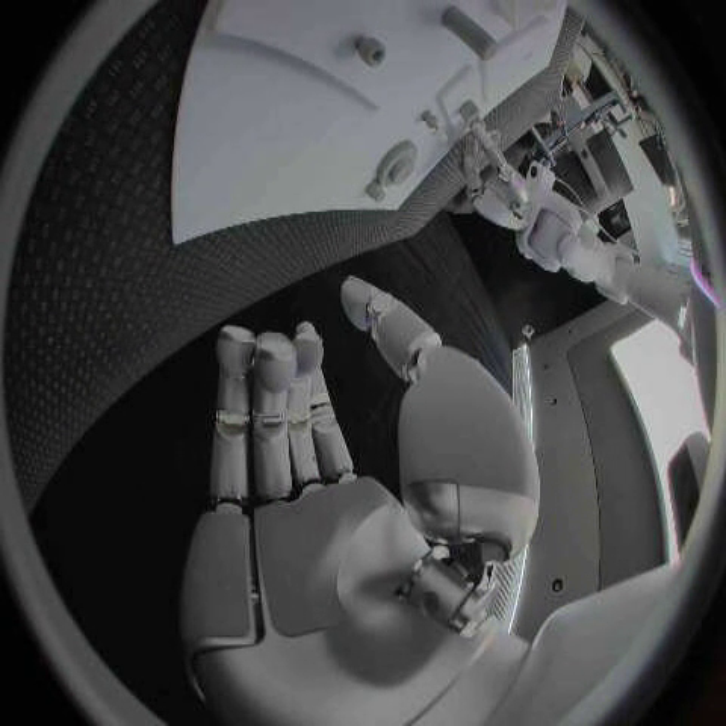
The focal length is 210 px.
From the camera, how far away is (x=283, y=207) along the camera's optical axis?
0.546 ft

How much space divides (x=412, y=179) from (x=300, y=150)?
10.10 inches

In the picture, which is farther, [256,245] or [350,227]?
[350,227]

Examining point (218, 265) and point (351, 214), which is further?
point (351, 214)

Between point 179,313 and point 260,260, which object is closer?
point 179,313

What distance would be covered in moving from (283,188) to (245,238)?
0.052 meters

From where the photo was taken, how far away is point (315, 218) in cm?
22.2

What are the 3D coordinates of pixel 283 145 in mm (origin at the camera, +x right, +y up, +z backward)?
(-52, 122, -107)

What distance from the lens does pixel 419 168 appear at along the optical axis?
273mm

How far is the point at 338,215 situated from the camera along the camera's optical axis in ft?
0.833

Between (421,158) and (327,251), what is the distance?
0.198m

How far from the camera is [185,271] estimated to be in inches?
5.06

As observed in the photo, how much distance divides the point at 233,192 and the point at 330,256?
25.9cm

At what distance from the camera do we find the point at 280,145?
0.105 m

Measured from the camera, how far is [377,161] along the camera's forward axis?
19.4 cm

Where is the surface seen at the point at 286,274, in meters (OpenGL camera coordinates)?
(-0.107, 0.106, -0.285)

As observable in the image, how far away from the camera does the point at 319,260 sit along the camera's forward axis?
13.34 inches

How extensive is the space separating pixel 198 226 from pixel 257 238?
0.071 m

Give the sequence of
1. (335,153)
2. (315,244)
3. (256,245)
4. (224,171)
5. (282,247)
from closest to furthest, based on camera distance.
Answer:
(224,171), (335,153), (256,245), (282,247), (315,244)

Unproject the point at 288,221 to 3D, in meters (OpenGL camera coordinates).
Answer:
(-0.074, 0.119, -0.189)

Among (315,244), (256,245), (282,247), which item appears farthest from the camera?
(315,244)

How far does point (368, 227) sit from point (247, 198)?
289 millimetres

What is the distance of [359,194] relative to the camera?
238 mm
